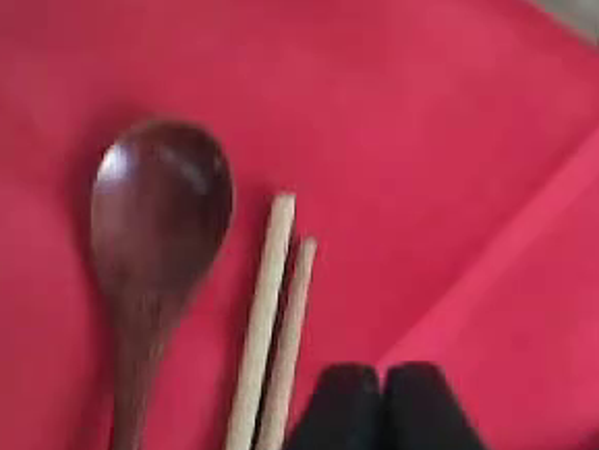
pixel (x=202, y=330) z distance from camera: 28.3 cm
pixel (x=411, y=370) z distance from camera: 11.6 cm
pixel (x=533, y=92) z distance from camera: 30.5 cm
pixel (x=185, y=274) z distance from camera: 28.4 cm
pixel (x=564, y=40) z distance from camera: 31.0 cm
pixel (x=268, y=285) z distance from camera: 28.3 cm
